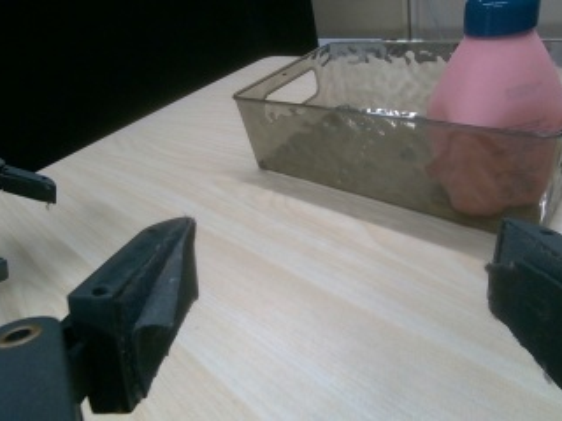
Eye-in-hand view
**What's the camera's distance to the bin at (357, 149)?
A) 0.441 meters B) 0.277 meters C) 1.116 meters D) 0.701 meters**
B

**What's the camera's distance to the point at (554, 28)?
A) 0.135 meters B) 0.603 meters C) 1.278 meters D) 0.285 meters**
C

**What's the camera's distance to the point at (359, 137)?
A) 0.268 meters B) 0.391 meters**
A

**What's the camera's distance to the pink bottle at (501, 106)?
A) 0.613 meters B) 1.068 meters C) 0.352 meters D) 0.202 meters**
D

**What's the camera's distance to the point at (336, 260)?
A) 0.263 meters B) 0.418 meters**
A

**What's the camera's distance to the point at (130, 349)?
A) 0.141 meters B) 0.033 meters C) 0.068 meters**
C

